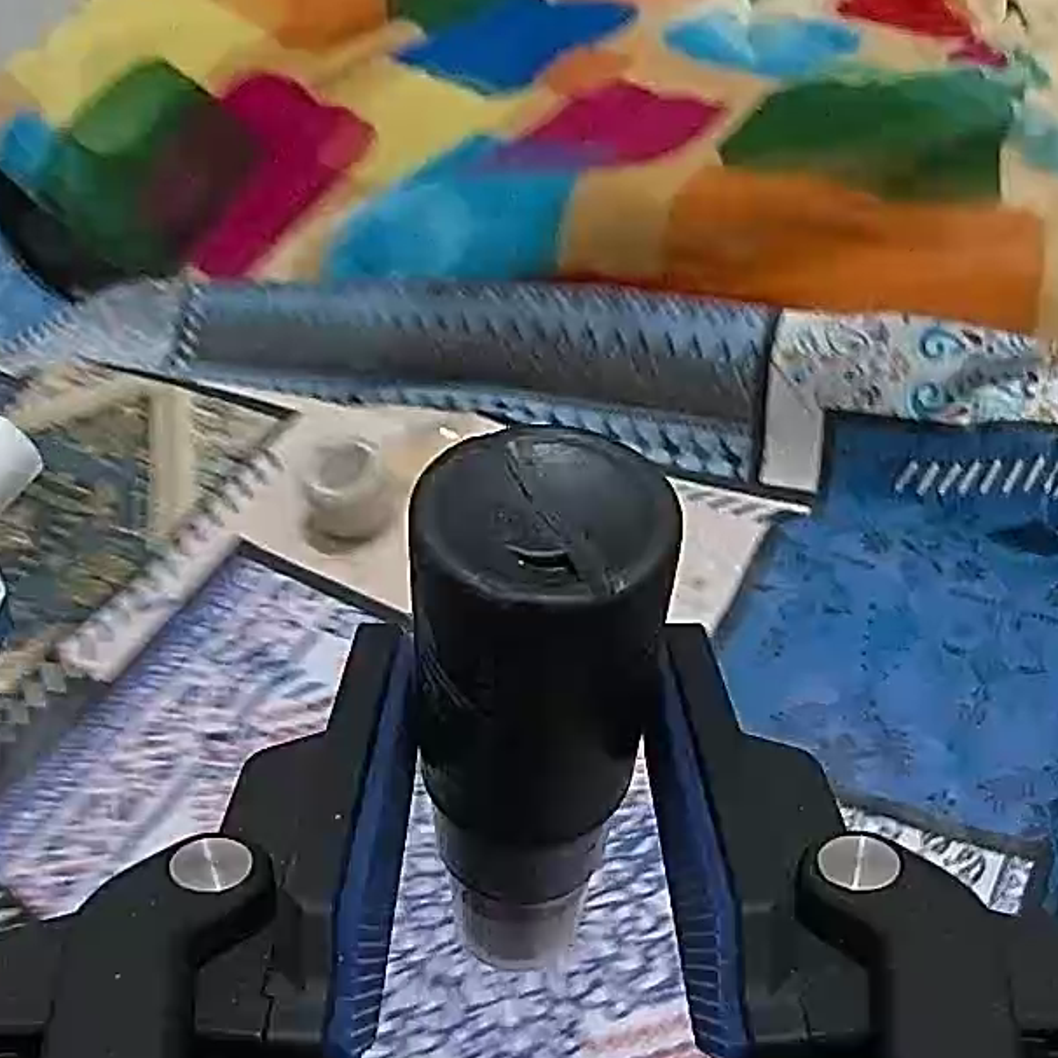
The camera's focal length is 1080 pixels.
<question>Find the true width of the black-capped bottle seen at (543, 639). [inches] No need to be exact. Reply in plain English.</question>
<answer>The span of the black-capped bottle seen at (543, 639) from edge to edge is 1in.</answer>
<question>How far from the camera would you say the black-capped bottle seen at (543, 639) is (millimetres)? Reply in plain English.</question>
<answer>The black-capped bottle seen at (543, 639) has a depth from the camera of 90mm.</answer>
